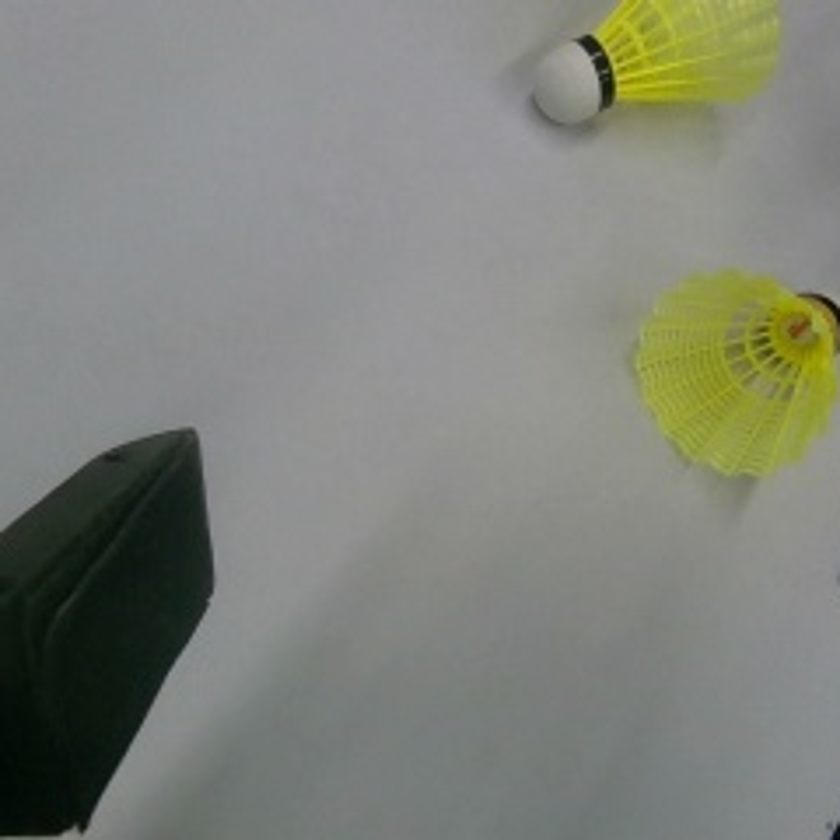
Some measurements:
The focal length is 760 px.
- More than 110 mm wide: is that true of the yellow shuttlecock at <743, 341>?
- No
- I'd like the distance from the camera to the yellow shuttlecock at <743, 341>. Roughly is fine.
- 10 in
